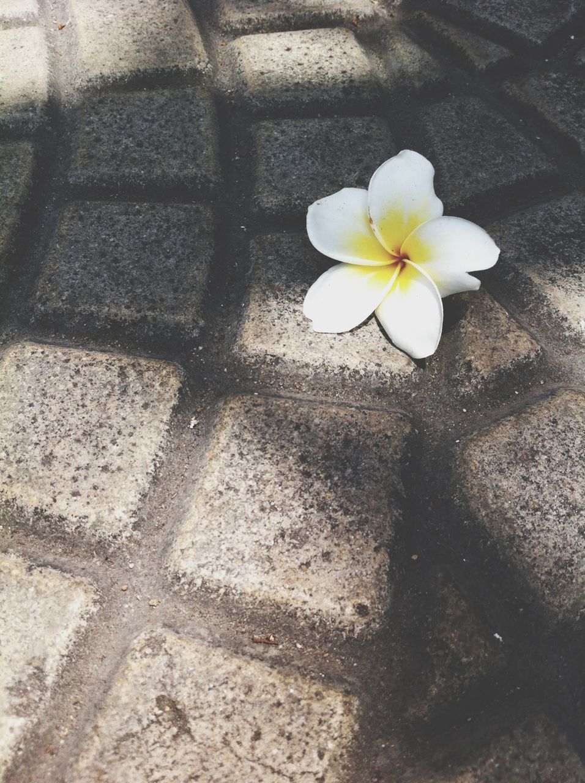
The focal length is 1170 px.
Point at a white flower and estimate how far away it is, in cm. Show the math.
Position in the image: (392, 256)
Edges: (346, 331), (427, 161)
Apparent span = sqrt((427 - 346)**2 + (331 - 161)**2) = 188 px
Actual span ~ 6.9 cm
Depth = focal length * actual span / apparent span = 1170 * 6.9 / 188 = 42.9 cm
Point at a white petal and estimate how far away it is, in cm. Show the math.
Position in the image: (402, 198)
Edges: (388, 249), (414, 152)
Apparent span = sqrt((414 - 388)**2 + (249 - 152)**2) = 100 px
Actual span ~ 3.7 cm
Depth = focal length * actual span / apparent span = 1170 * 3.7 / 100 = 43.3 cm
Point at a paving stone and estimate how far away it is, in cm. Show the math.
Position in the image: (299, 509)
Edges: (212, 590), (393, 413)
Apparent span = sqrt((393 - 212)**2 + (590 - 413)**2) = 253 px
Actual span ~ 8.4 cm
Depth = focal length * actual span / apparent span = 1170 * 8.4 / 253 = 38.8 cm
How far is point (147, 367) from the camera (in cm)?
42.1
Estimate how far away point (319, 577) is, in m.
0.38
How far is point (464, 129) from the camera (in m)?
0.50
